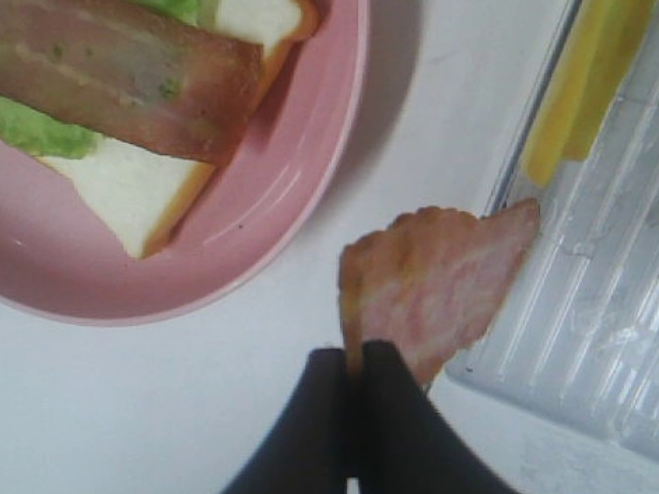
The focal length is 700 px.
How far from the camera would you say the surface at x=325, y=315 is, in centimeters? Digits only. 26.8
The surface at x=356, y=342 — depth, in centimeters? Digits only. 11.8
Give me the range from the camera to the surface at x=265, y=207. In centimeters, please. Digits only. 25.0
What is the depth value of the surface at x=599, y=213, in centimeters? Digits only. 23.3
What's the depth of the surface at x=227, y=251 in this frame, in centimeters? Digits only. 25.6
